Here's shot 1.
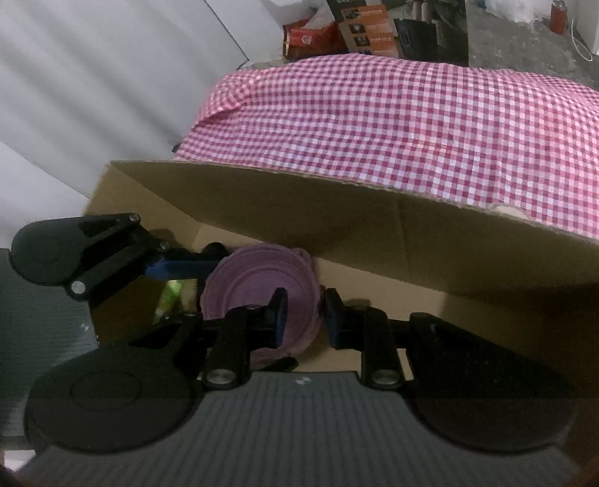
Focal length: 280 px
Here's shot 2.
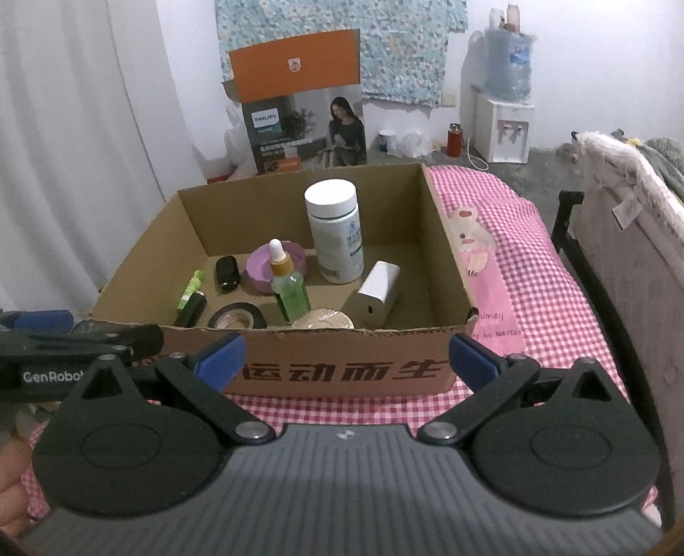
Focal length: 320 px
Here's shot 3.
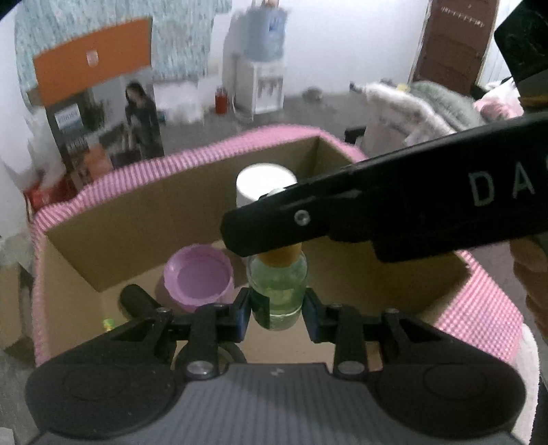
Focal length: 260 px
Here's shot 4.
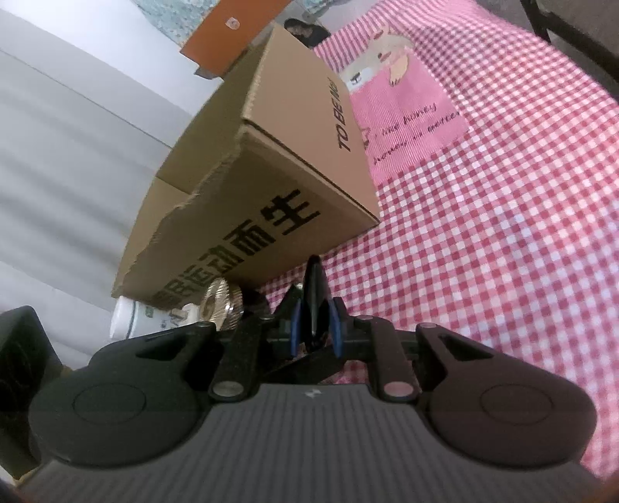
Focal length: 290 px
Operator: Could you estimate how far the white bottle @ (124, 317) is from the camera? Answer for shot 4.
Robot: Close to 25.2 centimeters.
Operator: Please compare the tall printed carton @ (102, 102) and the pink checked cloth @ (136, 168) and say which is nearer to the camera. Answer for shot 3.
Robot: The pink checked cloth is the nearer one.
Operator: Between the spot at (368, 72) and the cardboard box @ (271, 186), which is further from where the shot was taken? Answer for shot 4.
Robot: I think the spot at (368, 72).
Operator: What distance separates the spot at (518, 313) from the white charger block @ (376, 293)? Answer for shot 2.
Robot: approx 16.3 centimeters
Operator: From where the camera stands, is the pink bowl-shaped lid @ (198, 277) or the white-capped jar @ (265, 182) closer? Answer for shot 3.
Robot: Pretty sure it's the white-capped jar.
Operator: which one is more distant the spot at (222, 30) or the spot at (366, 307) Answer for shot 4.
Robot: That's the spot at (222, 30).
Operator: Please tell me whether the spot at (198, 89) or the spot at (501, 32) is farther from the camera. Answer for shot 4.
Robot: The spot at (198, 89) is deeper.
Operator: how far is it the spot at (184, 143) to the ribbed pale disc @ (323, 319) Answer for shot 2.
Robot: ~142.9 centimeters
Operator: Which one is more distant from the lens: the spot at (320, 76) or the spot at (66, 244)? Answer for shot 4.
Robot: The spot at (66, 244), it's more distant.
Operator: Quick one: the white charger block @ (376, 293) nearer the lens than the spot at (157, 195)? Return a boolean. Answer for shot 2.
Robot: true
